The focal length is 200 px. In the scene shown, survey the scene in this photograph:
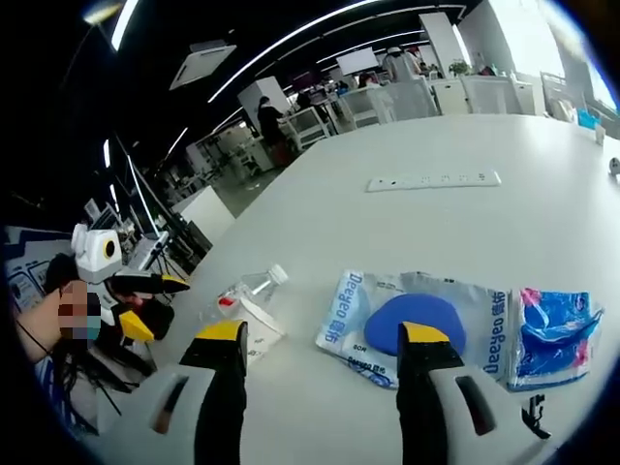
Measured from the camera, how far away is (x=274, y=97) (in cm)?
429.7

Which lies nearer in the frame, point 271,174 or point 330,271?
point 330,271

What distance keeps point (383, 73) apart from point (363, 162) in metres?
2.806

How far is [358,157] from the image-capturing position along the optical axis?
2.027 feet

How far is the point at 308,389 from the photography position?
186 mm

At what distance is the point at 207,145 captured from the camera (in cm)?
458.4

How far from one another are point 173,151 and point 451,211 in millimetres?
6025

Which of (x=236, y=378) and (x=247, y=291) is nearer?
(x=236, y=378)

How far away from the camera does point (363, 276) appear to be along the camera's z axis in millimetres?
253

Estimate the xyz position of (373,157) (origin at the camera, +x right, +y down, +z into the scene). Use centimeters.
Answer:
(16.3, -23.8, 57.3)

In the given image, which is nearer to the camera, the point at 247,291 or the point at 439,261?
the point at 439,261

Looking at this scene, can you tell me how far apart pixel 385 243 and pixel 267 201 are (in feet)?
1.518

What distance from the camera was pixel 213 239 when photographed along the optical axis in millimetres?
1860

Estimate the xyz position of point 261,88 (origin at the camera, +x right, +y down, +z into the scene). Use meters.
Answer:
(-1.463, -3.676, 3.975)

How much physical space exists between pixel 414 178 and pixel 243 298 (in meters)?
0.404

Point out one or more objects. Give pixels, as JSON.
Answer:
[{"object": "blue packet", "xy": [554, 325]}]

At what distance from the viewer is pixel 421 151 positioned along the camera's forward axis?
19.07 inches

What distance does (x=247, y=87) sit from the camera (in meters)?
4.046
